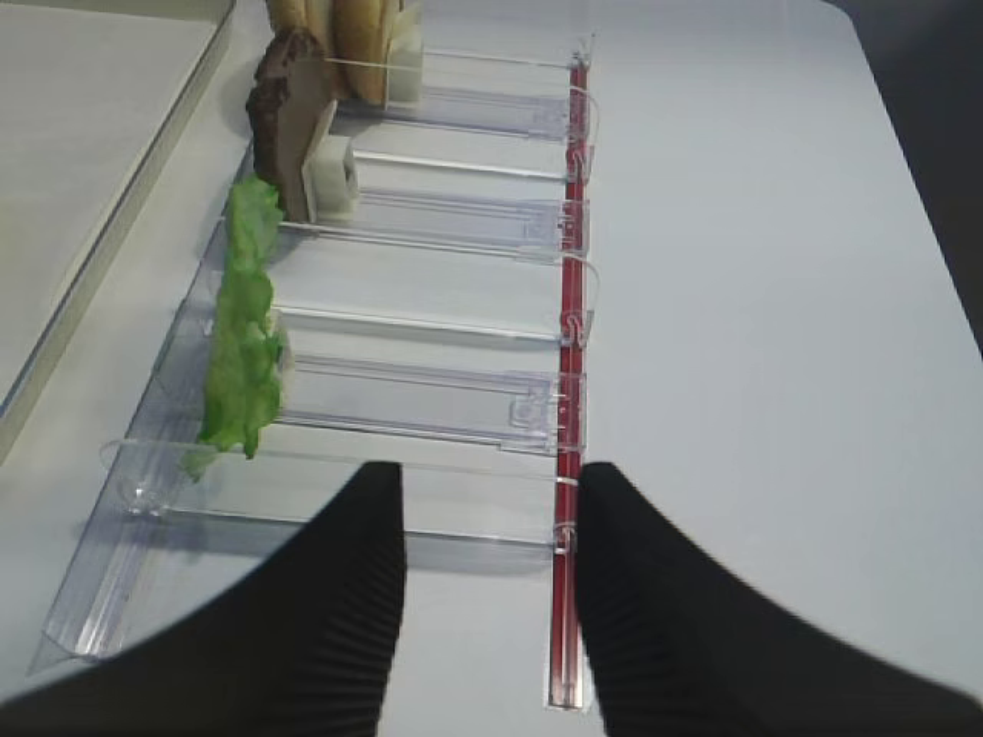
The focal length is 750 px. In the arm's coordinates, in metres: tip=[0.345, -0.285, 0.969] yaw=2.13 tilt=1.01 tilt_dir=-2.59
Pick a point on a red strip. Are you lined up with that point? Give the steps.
Red strip: pixel (572, 353)
Where the gripper would land, going straight down: (485, 710)
Offset right in the image ≈ 0.041 m
Offset up in the image ≈ 0.156 m
Image right, in the arm's axes = (cos(yaw), sin(yaw)) = (cos(2.13), sin(2.13)) = (-0.531, 0.848)
Image up, in the arm's axes = (-sin(yaw), cos(yaw)) = (-0.848, -0.531)
Move = offset right × image right + offset up × image up = 0.041 × (-0.531, 0.848) + 0.156 × (-0.848, -0.531) = (-0.154, -0.048) m
New position = tip + move = (0.345, -0.285) + (-0.154, -0.048) = (0.191, -0.333) m
Length of the move = √((-0.154)² + (-0.048)²) = 0.161 m
Lined up (within 0.02 m)? 0.161 ≥ 0.02, so no
